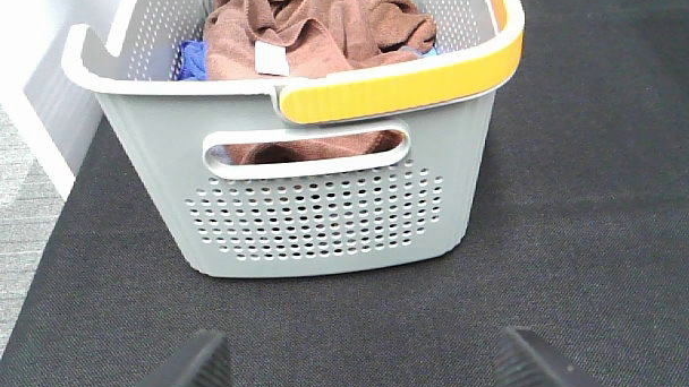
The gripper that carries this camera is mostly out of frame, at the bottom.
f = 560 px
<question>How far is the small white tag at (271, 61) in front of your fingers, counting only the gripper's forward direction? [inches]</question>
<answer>15.1 inches</answer>
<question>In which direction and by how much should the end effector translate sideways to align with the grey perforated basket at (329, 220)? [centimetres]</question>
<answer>left: 1.8 centimetres</answer>
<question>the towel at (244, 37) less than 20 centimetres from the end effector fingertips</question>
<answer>no</answer>
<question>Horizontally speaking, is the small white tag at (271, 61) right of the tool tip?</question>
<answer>no</answer>
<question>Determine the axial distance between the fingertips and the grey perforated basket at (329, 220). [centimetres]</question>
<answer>25.9 centimetres</answer>
